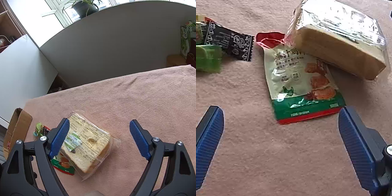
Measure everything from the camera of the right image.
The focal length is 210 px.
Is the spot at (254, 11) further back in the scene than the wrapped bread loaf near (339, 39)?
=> Yep.
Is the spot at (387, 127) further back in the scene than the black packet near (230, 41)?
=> Yep.
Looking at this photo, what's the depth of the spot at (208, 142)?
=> 9.3 centimetres.
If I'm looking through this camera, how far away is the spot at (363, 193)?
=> 16.8 centimetres.
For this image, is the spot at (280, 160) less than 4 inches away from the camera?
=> Nope.
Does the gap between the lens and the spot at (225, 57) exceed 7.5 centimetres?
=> Yep.
